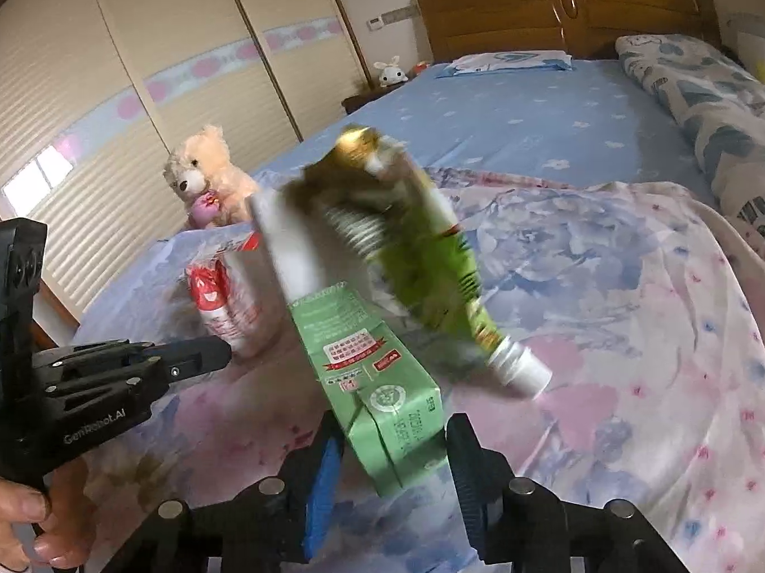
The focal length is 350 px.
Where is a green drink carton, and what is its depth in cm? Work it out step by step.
Position in the image: (386, 401)
Edge pixels: (330, 403), (417, 361)
Apparent size = sqrt((417 - 330)**2 + (403 - 361)**2) = 97 px
Real size ~ 3.1 cm
Depth = focal length * real size / apparent size = 350 * 3.1 / 97 = 11.2 cm
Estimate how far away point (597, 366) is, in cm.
13.7
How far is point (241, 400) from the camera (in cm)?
18.8
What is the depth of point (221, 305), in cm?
19.4
